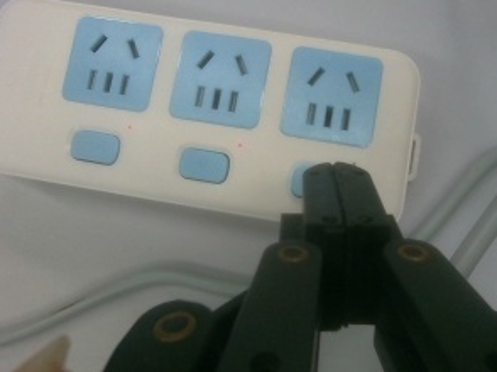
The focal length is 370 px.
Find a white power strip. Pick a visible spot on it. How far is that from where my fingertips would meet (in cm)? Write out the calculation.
Where the fingertips would meet: pixel (329, 190), depth ≈ 11.2 cm
White power strip: pixel (183, 112), depth ≈ 13.6 cm
Ahead = object depth − fingertip depth = 13.6 − 11.2 = 2.4 cm
Right of the fingertips ≈ -5.2 cm
Down from the fingertips ≈ -2.7 cm
Distance = √(ahead² + right² + down²) = √(2.4² + (-5.2)² + (-2.7)²) = 6.3 cm
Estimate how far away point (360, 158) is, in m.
0.134
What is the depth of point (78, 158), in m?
0.136
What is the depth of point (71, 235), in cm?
16.2
